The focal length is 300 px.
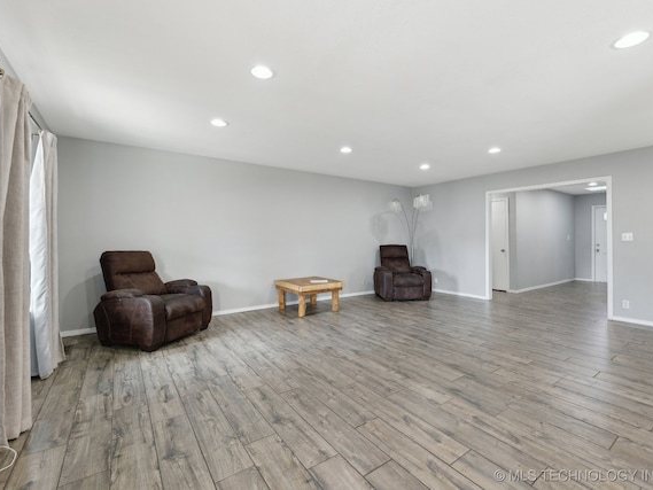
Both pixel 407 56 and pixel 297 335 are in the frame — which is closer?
pixel 407 56

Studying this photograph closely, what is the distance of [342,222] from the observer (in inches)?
242

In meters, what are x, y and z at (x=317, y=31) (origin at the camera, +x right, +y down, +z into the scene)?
(-0.05, -1.30, 1.86)

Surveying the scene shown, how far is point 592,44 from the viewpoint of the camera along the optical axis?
1.88 meters

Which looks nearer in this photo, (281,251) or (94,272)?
(94,272)

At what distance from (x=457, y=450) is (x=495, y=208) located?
6.54 meters

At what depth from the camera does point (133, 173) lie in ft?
13.9

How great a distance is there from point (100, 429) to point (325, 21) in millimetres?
2816

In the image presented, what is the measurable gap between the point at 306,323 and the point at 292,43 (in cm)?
336

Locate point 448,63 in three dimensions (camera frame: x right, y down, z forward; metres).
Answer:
(0.87, -1.30, 2.15)

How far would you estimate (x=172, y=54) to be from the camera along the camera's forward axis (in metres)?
2.11

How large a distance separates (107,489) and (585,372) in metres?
3.47

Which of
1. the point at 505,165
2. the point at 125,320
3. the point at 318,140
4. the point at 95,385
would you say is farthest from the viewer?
the point at 505,165

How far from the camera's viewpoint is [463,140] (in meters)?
3.84

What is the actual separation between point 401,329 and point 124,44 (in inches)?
151

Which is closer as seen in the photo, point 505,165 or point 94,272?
point 94,272

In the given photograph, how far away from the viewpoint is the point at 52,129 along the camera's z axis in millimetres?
3620

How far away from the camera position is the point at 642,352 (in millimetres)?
3018

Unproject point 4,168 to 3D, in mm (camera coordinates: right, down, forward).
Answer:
(-1814, -434, 1770)

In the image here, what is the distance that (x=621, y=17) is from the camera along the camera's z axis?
1.65m

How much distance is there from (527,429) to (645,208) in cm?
410

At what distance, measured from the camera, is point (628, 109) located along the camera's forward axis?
9.32 ft

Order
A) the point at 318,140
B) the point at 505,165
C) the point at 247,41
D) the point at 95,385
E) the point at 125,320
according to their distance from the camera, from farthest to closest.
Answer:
the point at 505,165
the point at 318,140
the point at 125,320
the point at 95,385
the point at 247,41
